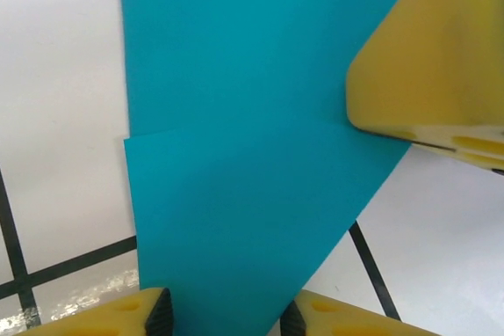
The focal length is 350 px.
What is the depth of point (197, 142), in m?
0.109
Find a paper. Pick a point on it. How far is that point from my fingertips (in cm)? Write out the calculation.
Where the fingertips would meet: pixel (226, 304), depth ≈ 9.4 cm
Paper: pixel (253, 173), depth ≈ 10.7 cm
Ahead = object depth − fingertip depth = 10.7 − 9.4 = 1.3 cm
Right of the fingertips ≈ 0.8 cm
Down from the fingertips ≈ -3.5 cm
Straight-line distance = √(ahead² + right² + down²) = √(1.3² + 0.8² + (-3.5)²) = 3.8 cm
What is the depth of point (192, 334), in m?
0.098
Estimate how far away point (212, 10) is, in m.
0.118
